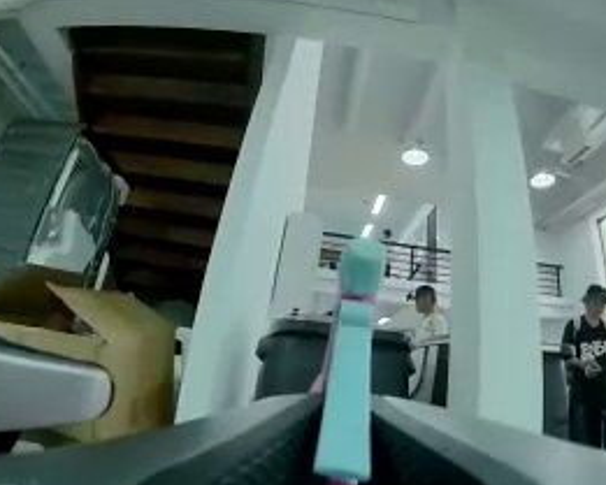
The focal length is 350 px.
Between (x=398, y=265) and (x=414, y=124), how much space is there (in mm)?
2901

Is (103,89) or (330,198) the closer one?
(103,89)

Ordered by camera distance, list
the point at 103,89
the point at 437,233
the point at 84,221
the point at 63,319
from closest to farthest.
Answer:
the point at 63,319, the point at 84,221, the point at 103,89, the point at 437,233

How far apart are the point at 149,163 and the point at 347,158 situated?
190.48 inches

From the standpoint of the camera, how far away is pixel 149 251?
277.4cm

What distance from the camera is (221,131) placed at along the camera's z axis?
7.145 ft

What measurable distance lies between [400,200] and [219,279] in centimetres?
631.2

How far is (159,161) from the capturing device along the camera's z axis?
2.343m

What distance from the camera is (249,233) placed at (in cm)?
127.6

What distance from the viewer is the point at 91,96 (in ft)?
6.751

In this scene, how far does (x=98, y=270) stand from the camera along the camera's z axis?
1.742 metres

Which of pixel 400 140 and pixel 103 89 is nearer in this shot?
pixel 103 89

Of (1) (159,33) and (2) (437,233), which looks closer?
(1) (159,33)

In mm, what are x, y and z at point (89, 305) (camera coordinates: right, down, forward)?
(-649, 192, 992)

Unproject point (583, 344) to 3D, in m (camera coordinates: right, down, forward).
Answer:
(2.115, 0.813, 2.131)

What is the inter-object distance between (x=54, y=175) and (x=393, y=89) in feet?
16.712

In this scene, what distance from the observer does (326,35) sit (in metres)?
1.544

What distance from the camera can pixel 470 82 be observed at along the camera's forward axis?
1.218 metres

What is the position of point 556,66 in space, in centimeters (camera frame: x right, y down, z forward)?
(123.5, -87.7, 134.6)

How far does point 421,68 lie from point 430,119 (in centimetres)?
111.6

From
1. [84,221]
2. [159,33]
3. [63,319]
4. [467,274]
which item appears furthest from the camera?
[159,33]

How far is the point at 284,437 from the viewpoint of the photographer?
8.5cm

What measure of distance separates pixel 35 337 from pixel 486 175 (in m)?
1.478
